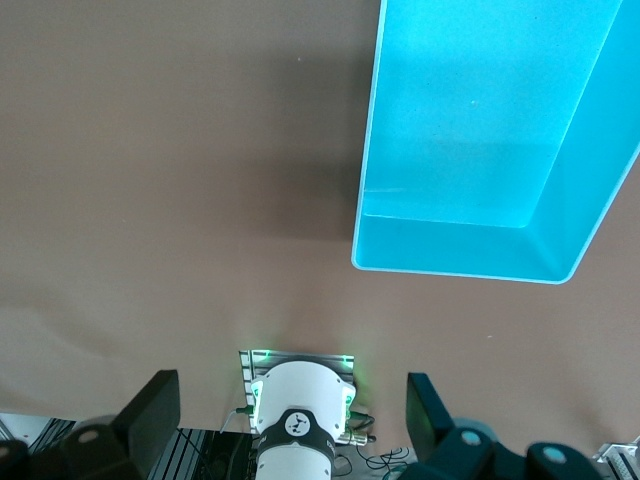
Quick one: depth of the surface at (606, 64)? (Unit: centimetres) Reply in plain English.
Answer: Roughly 37.2 centimetres from the viewpoint.
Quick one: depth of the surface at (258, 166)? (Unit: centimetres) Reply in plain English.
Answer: Roughly 47.0 centimetres from the viewpoint.
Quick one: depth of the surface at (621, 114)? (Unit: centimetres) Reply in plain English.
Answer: Roughly 35.0 centimetres from the viewpoint.
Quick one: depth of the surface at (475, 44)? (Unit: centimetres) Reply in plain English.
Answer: Roughly 38.3 centimetres from the viewpoint.
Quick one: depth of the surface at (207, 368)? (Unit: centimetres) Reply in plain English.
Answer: Roughly 69.3 centimetres from the viewpoint.
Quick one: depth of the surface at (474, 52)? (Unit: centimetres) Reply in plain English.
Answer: Roughly 38.7 centimetres from the viewpoint.
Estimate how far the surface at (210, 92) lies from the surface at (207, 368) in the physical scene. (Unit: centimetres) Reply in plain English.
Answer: 48.4 centimetres or so.
